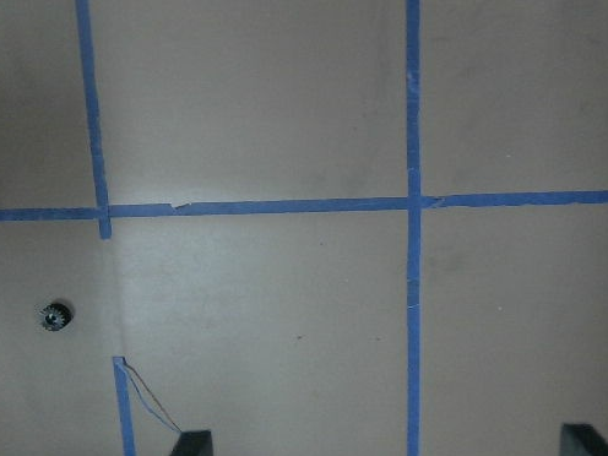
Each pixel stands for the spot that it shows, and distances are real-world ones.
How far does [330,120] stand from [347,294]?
0.456 feet

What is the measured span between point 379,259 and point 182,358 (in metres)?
0.186

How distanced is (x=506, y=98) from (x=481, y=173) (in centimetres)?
5.8

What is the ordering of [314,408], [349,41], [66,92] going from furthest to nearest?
1. [314,408]
2. [66,92]
3. [349,41]

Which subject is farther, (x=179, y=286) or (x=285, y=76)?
(x=179, y=286)

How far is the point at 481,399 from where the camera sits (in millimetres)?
467

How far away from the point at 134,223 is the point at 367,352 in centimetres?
21.6

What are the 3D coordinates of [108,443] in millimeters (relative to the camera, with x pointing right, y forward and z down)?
(-171, 509, 189)

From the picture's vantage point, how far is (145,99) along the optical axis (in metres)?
0.445

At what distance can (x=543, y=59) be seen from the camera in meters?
0.409

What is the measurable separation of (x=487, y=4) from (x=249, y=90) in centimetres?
18.5

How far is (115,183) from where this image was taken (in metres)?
0.461

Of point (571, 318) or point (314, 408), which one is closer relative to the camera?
point (571, 318)

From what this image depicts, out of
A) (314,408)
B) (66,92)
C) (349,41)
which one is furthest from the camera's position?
(314,408)

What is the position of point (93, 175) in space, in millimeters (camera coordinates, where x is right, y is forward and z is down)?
(-165, 461, -41)

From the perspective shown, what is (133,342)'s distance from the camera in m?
0.487

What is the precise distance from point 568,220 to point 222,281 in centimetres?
27.8

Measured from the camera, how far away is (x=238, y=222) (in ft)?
1.500

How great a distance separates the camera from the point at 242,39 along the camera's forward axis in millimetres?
429

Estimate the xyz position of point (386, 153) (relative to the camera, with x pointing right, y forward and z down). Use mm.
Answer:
(63, 435, -57)

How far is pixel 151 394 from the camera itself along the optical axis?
19.46 inches

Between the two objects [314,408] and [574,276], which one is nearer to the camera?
[574,276]

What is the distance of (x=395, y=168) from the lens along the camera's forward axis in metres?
0.436
